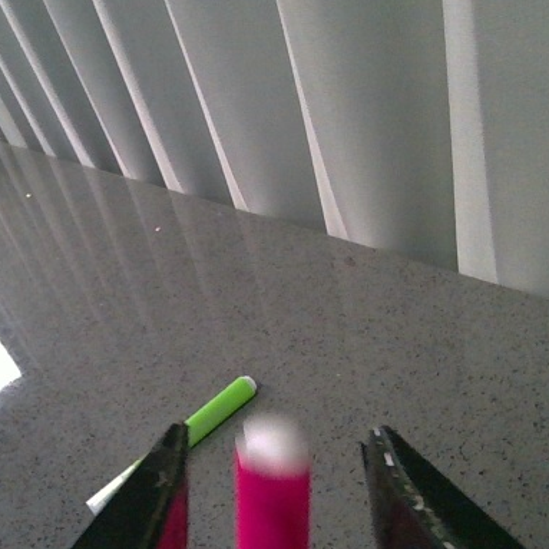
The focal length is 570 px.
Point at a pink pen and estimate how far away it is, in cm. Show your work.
Location: (274, 543)
Edges: (235, 531), (308, 531)
Span in pixels = 308 - 235 = 73 px
True span ≈ 1.4 cm
Distance = focal length × true span / span in pixels = 570 × 1.4 / 73 = 10.9 cm
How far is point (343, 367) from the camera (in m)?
0.397
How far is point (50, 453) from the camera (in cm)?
39.9
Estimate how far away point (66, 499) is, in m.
0.358
